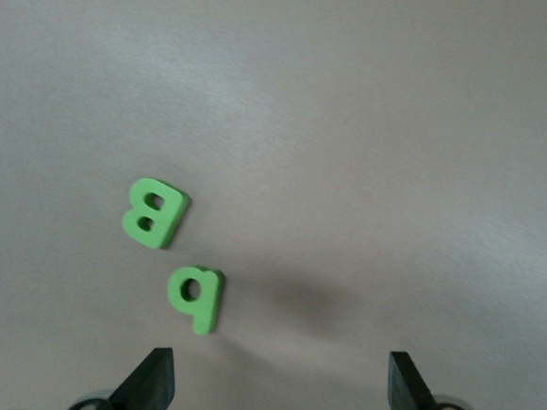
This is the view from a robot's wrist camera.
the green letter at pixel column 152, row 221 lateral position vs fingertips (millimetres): left 65
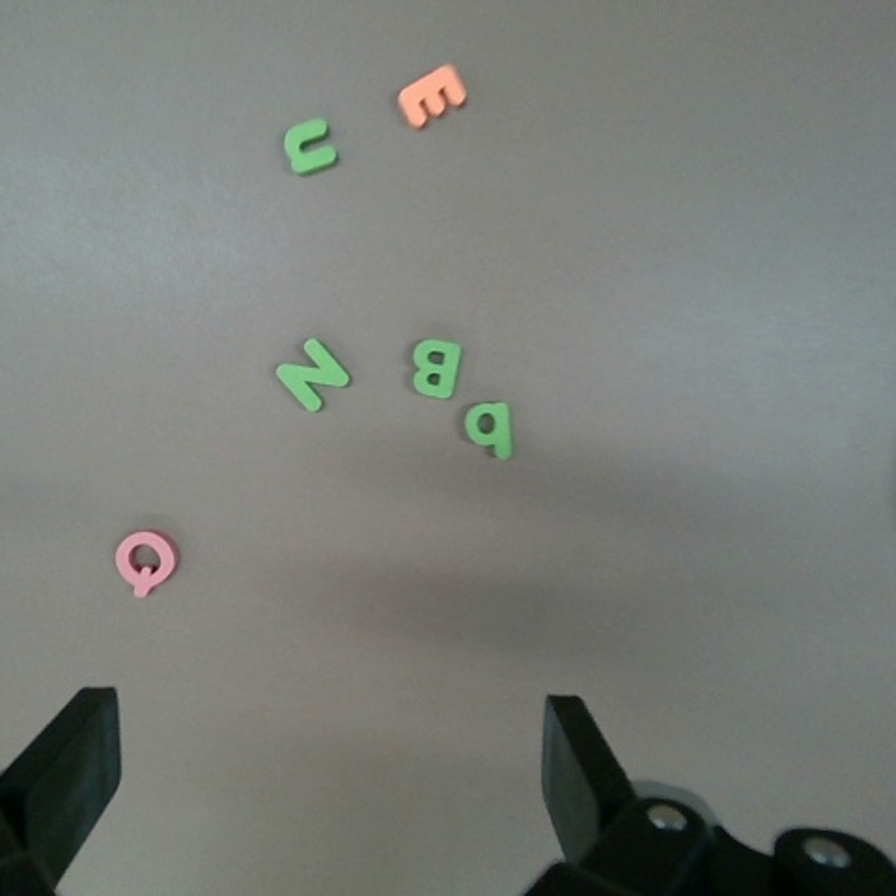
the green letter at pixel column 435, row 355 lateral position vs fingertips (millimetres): right 43
